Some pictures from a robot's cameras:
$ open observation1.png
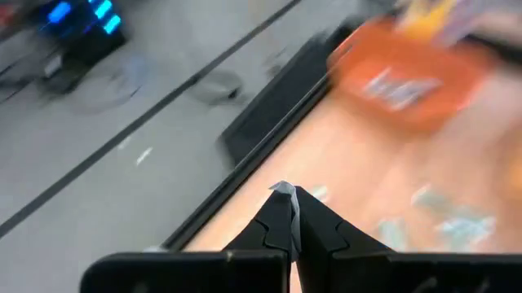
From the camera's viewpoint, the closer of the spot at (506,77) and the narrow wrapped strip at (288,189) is the narrow wrapped strip at (288,189).
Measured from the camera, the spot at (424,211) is 35.1 centimeters away.
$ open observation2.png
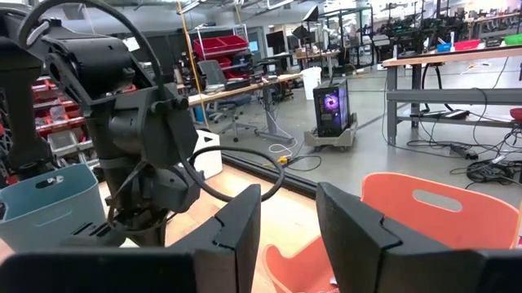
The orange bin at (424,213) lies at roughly 29.0 centimeters from the camera.
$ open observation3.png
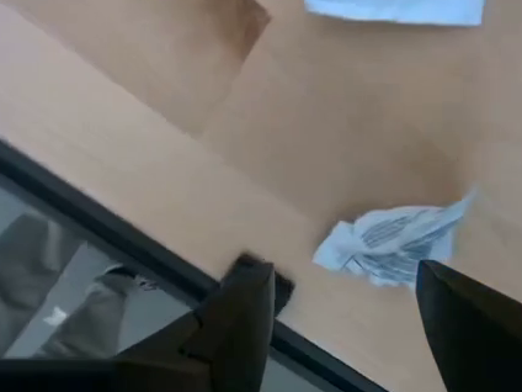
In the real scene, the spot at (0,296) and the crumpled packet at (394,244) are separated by 15.9 centimeters, point to point.
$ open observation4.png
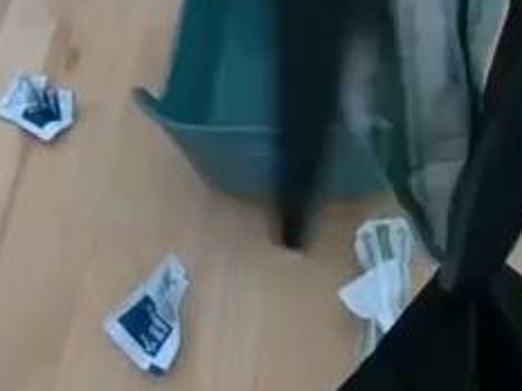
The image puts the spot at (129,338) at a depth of 36.3 centimeters.
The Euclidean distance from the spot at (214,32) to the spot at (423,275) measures 19.9 centimeters.
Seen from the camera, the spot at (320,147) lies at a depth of 8.6 centimeters.
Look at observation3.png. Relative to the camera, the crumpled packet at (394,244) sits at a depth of 12.5 centimeters.
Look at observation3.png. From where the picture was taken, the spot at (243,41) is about 12.1 centimeters away.
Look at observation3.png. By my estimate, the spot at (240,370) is 7.3 centimeters from the camera.
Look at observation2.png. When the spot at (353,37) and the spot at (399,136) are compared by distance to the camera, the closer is the spot at (399,136).
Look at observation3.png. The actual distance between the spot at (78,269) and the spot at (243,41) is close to 10.8 centimeters.
